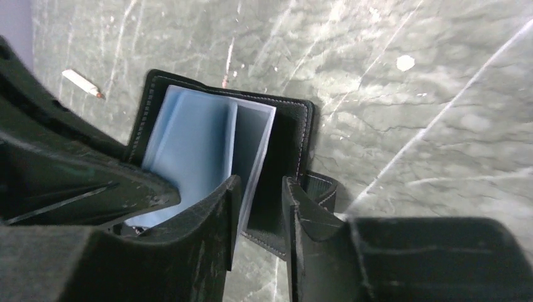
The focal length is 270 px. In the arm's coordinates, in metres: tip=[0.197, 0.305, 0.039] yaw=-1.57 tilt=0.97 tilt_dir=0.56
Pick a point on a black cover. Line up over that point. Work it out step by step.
Black cover: at (287, 153)
Where the gripper would land: (293, 175)
Offset right in the image ~ 0.000 m
Offset up in the image ~ 0.015 m
Image right, in the arm's axes = (cos(yaw), sin(yaw)) = (cos(-1.57), sin(-1.57)) = (0.001, -1.000)
Image up, in the arm's axes = (-sin(yaw), cos(yaw)) = (1.000, 0.001)
Move = offset right * image right + offset up * image up = 0.000 * (0.001, -1.000) + 0.015 * (1.000, 0.001) = (0.015, 0.000) m
Target = tip + move = (0.197, 0.305) + (0.015, 0.000) = (0.212, 0.305) m
Length of the move = sqrt(0.015**2 + 0.000**2) = 0.015 m
Lined up to begin with (within 0.02 m)? 0.015 < 0.02, so yes
